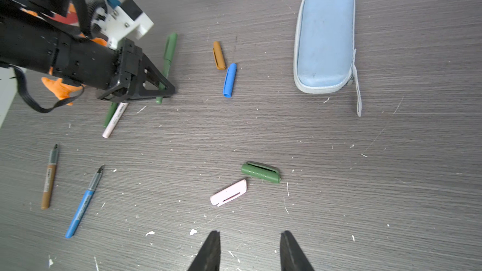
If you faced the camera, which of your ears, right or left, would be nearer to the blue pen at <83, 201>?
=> right
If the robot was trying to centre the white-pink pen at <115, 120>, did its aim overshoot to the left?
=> no
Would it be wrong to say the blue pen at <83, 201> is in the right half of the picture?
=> yes
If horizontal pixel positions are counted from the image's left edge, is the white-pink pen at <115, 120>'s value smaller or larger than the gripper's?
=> smaller
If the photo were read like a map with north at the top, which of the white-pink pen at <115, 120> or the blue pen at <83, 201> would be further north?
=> the white-pink pen
